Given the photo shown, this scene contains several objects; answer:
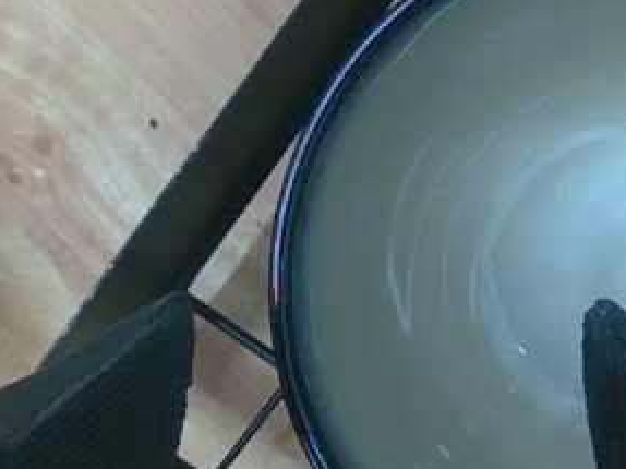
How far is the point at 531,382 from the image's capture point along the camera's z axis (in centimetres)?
17.4

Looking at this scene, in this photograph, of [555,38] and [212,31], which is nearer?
[555,38]

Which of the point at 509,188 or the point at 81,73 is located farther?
the point at 81,73

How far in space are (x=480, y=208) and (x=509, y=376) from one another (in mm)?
32

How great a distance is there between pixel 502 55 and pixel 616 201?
3.6 centimetres

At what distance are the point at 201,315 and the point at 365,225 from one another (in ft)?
0.29

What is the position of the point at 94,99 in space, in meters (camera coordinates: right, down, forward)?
(-0.056, -0.035, 0.250)

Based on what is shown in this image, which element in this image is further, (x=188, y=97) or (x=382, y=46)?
(x=188, y=97)

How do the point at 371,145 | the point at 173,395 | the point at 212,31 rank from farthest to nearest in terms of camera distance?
1. the point at 212,31
2. the point at 371,145
3. the point at 173,395

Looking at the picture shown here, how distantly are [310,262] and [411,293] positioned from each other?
0.02m

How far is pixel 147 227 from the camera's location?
17.9 cm

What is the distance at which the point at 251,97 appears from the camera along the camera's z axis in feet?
0.59

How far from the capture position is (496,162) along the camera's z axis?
17.1 centimetres

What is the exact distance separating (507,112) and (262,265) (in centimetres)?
9.4

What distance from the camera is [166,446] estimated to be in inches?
5.46

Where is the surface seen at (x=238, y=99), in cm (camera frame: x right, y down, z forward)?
(-1.3, -2.5, 17.8)

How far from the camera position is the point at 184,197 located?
0.18 meters

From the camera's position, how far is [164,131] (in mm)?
248

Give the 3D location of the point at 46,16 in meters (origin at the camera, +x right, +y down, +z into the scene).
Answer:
(-0.069, -0.057, 0.252)

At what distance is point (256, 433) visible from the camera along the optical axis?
0.24 m

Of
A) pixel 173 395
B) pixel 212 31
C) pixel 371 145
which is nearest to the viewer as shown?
pixel 173 395

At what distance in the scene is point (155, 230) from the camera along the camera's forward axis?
0.18 m

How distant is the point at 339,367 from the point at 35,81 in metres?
0.13
